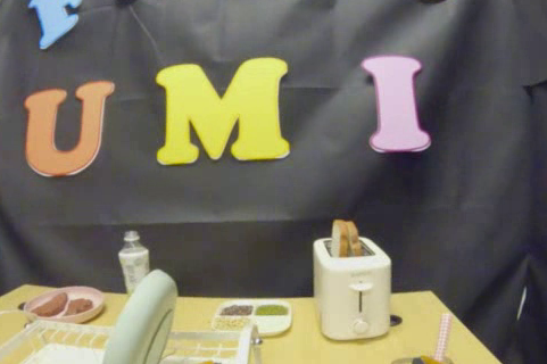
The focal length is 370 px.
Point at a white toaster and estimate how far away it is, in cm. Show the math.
Pixel: (349, 278)
Edges: (314, 290), (390, 288)
Span in pixels = √((390 − 314)² + (290 − 288)²) = 76 px
Physical span ≈ 13.4 cm
Depth = focal length × physical span / span in pixels = 370 × 13.4 / 76 = 65.2 cm
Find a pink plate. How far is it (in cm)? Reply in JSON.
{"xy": [76, 291], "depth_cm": 79.0}
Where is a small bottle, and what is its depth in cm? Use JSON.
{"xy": [132, 255], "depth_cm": 66.0}
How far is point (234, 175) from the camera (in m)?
0.932
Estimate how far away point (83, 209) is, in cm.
87.1
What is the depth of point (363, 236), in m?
0.996
